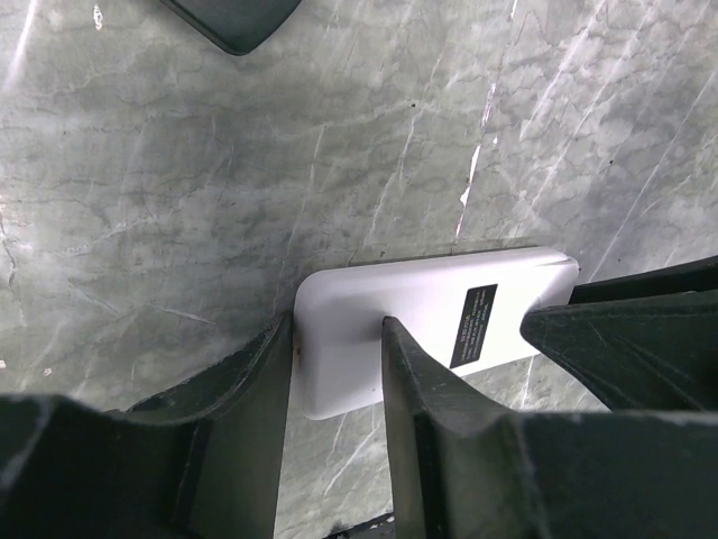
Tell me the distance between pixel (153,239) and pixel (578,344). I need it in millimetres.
Approximately 161 mm.
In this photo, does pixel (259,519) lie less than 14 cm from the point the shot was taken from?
Yes.
